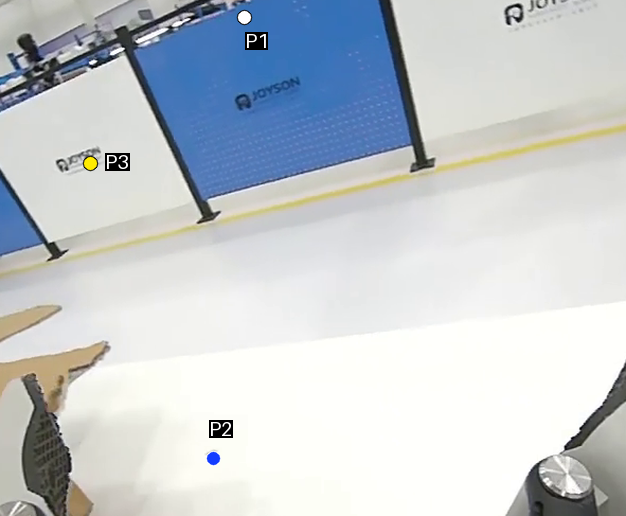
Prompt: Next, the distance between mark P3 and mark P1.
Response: 140cm

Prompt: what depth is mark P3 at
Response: 340cm

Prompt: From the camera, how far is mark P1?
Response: 275cm

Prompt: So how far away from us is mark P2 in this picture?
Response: 43cm

